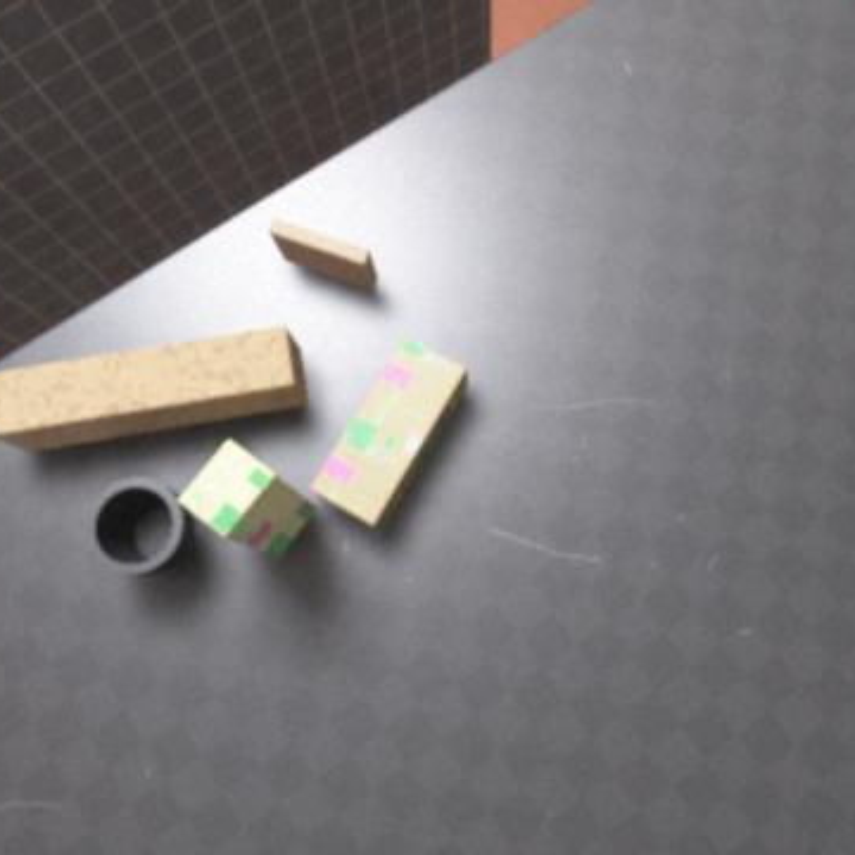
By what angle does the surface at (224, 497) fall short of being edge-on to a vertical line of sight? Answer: Around 90 degrees.
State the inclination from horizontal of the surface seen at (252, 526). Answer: Around 90 degrees.
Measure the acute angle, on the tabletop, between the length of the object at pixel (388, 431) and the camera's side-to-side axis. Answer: Around 60 degrees.
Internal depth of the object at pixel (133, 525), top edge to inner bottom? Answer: Around 3.9 cm.
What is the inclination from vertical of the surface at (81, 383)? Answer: Around 90 degrees.
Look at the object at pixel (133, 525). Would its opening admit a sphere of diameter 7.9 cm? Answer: No.
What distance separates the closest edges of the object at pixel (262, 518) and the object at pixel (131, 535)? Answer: Around 1.8 cm.
